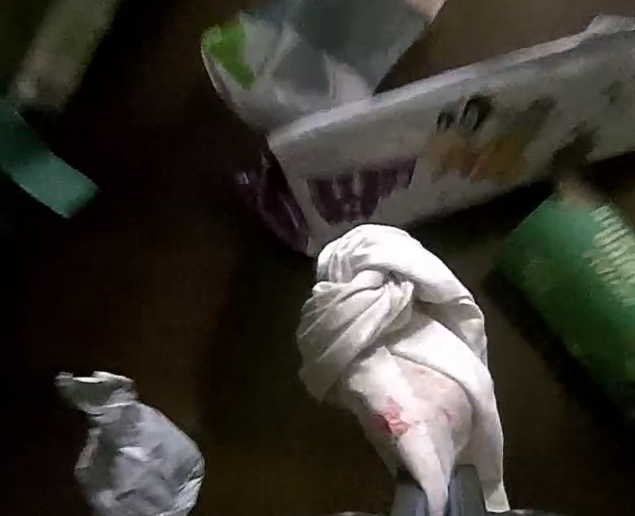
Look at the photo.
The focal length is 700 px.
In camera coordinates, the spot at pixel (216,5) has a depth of 33 cm.
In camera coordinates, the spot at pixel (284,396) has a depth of 28 cm.
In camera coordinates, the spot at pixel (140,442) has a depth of 25 cm.
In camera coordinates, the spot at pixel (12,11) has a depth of 21 cm.
